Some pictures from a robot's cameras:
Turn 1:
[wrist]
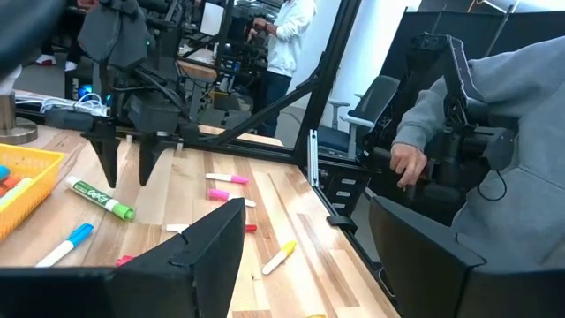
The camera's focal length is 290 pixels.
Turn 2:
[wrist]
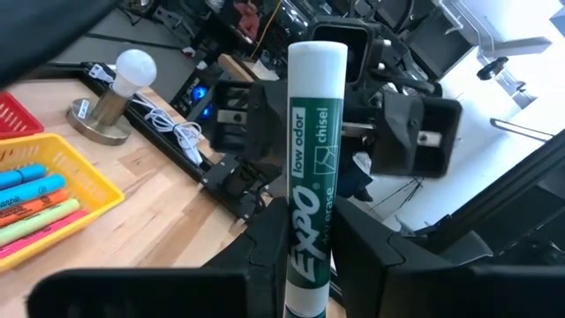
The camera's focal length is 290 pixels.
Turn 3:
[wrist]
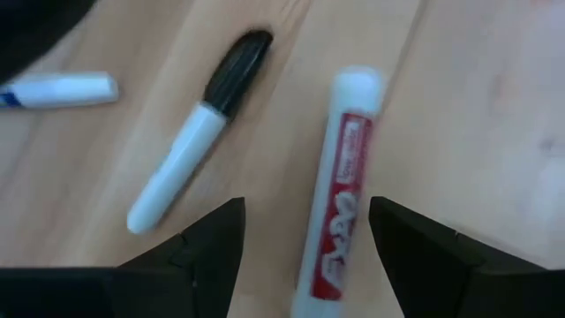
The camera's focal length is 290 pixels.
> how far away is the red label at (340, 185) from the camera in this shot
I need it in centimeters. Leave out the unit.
9.4
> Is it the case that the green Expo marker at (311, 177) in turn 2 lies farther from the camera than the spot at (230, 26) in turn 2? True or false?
False
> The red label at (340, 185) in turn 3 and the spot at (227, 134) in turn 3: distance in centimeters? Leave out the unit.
4.6
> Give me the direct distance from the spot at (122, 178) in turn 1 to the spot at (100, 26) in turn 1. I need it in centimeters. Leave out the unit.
27.8
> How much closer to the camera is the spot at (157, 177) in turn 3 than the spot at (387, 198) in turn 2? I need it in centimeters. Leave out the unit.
464.8
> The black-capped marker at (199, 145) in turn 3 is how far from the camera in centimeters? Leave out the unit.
9.9
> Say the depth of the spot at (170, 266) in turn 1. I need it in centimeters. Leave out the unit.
5.8
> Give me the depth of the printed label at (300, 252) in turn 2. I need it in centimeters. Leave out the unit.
9.4
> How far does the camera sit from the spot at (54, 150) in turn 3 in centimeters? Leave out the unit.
10.2
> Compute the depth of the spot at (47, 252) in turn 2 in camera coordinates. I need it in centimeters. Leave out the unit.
29.2
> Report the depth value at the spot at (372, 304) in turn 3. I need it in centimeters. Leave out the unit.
10.9
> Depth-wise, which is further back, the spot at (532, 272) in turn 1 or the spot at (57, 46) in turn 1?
spot at (57, 46) in turn 1
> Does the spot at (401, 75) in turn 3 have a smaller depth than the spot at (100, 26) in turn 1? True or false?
True
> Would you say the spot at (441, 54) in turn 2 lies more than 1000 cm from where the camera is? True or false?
False
